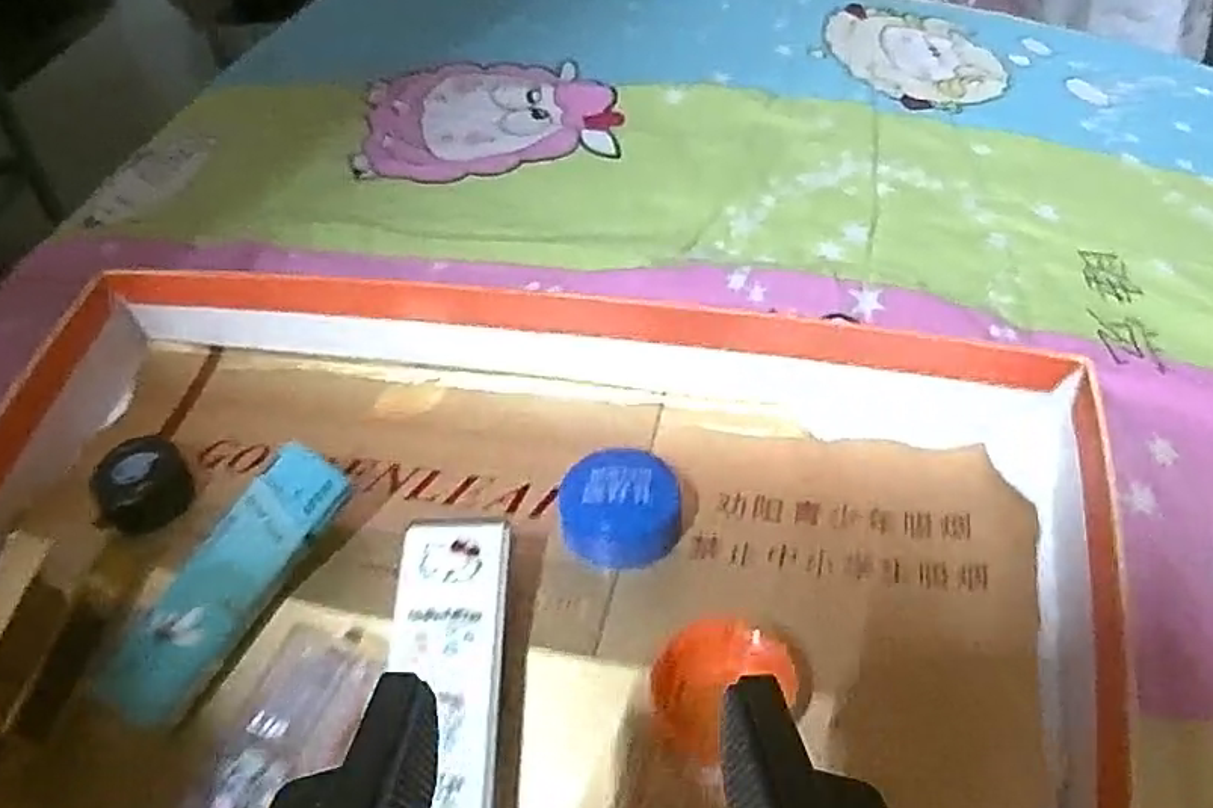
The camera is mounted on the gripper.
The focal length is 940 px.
Measured from the camera, is the cartoon-print cloth at x=707, y=142 farther or closer than the blue bottle cap at x=615, y=496? Answer: farther
Given a 0.012m finger opening, is the blue bottle cap at x=615, y=496 too wide? Answer: Yes.
The blue bottle cap at x=615, y=496 doesn't move. Which direction in the frame, up or down, does the cartoon-print cloth at x=707, y=142 have to travel to reach it? Answer: down
